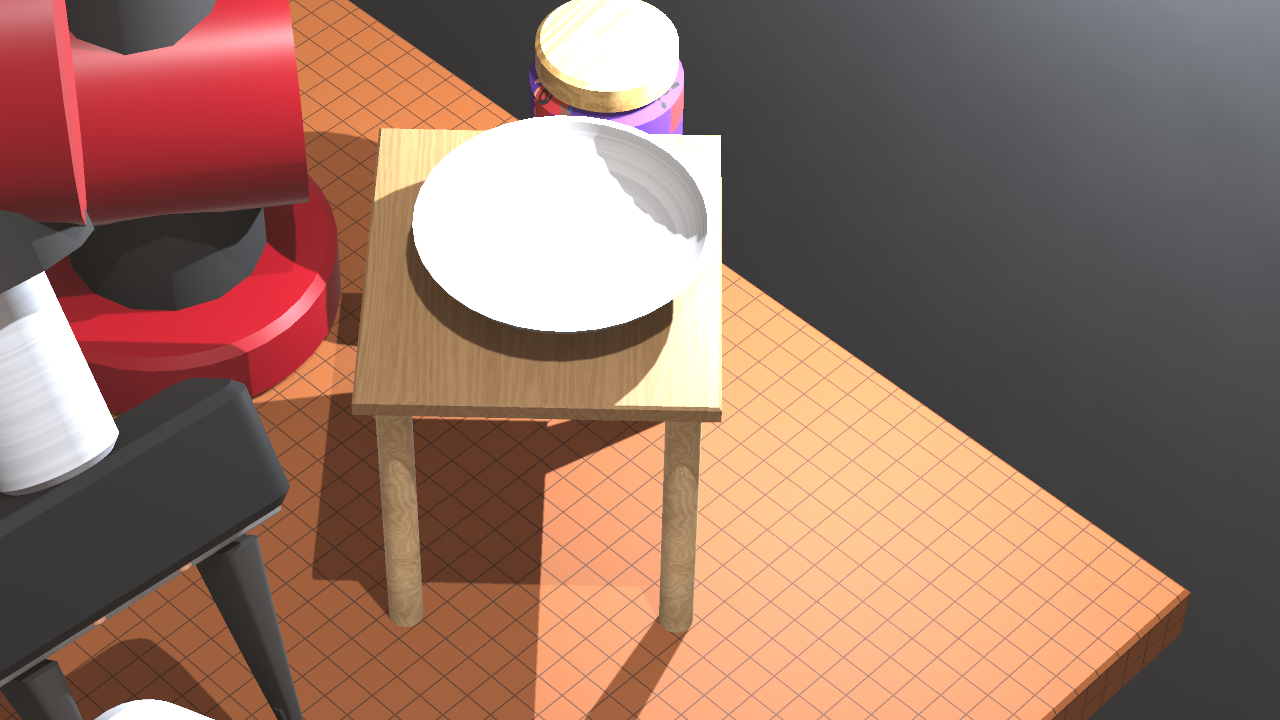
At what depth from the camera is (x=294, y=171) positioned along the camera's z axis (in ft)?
4.039

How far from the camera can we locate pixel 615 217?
1180 mm

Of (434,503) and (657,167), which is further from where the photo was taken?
(434,503)

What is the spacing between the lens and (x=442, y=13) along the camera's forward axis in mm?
1701

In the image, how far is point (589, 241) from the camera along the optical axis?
1.172 metres

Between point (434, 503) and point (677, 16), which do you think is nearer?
point (434, 503)

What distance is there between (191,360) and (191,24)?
14.5 cm

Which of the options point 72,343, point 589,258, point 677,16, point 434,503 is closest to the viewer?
point 72,343

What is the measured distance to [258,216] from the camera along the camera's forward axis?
1299 millimetres

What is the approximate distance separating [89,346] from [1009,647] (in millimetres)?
383

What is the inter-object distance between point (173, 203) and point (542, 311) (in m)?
0.176

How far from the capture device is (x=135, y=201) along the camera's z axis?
1.231 meters

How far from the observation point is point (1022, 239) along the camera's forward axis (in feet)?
4.736

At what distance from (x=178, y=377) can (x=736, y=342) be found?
9.10 inches

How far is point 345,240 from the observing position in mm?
1369

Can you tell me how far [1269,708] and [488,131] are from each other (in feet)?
1.751

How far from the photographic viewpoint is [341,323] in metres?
1.337

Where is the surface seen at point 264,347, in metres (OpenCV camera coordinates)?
(-0.151, -0.005, 1.288)

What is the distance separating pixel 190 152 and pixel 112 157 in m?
0.029

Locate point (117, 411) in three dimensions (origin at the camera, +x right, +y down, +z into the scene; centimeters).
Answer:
(-21.2, 2.1, 129.7)

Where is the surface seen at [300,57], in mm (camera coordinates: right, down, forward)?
(-153, -137, 1446)

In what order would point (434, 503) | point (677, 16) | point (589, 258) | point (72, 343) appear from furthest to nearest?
point (677, 16), point (434, 503), point (589, 258), point (72, 343)
